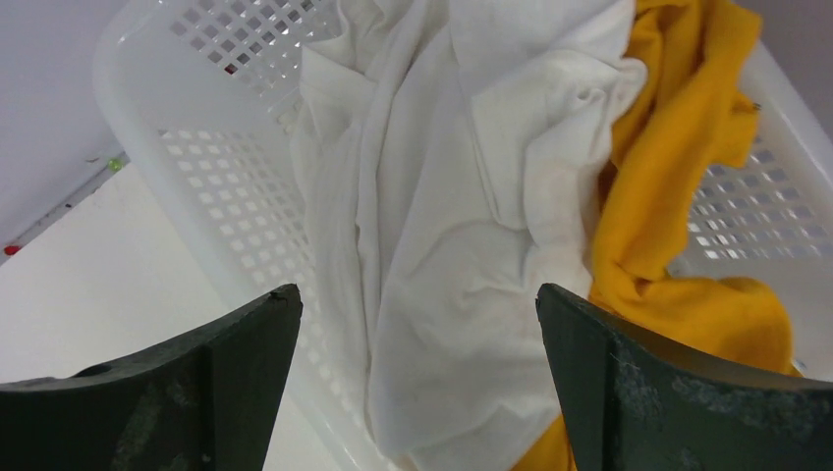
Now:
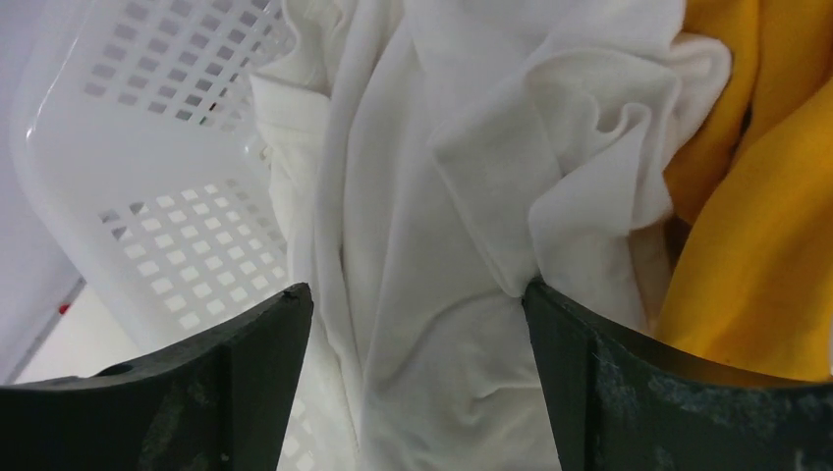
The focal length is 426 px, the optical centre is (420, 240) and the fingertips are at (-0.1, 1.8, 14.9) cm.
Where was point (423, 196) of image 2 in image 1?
[450, 145]
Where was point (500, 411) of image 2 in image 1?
[484, 302]
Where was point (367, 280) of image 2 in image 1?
[397, 201]
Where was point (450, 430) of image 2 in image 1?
[449, 311]
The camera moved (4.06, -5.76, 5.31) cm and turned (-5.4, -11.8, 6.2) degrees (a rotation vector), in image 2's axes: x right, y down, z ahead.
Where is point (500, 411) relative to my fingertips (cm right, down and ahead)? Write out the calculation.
In image 1: (484, 302)
Lens distortion: small
Corrected for the turn = (484, 302) rotated by (5.4, 11.8, -6.2) degrees = (581, 251)
Disparity in y = 251 - 411 = -160 px
Pixels from centre = 251 - 240 = 11 px
Depth = (focal length × move down - pixels from centre × move ahead) / disparity = (426 × (-5.76) - 11 × 5.31) / (-160) = (-2453.76 - 58.41) / (-160) = -2512.17 / (-160) = 15.7 cm
Right of the camera = (x - centre x) × depth / focal length = (500 - 420) × 15.7 / 426 = 2.9 cm
Down from the camera = (y - centre y) × depth / focal length = (411 - 240) × 15.7 / 426 = 6.3 cm
Offset = (right, down, depth) - fingertips = (2.9, 6.3, 15.7) - (-0.1, 1.8, 14.9) = (3.0, 4.5, 0.8) cm
Between the fingers? no
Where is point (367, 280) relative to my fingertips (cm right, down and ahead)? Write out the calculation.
In image 1: (397, 201)
Lens distortion: small
Corrected for the turn = (397, 201) rotated by (5.4, 11.8, -6.2) degrees = (479, 157)
Disparity in y = 157 - 280 = -123 px
Pixels from centre = 157 - 240 = -83 px
Depth = (focal length × move down - pixels from centre × move ahead) / disparity = (426 × (-5.76) - (-83) × 5.31) / (-123) = (-2453.76 - (-440.73)) / (-123) = -2013.03 / (-123) = 16.4 cm
Right of the camera = (x - centre x) × depth / focal length = (367 - 420) × 16.4 / 426 = -2.0 cm
Down from the camera = (y - centre y) × depth / focal length = (280 - 240) × 16.4 / 426 = 1.5 cm
Offset = (right, down, depth) - fingertips = (-2.0, 1.5, 16.4) - (-0.1, 1.8, 14.9) = (-1.9, -0.3, 1.5) cm
Between the fingers? maybe
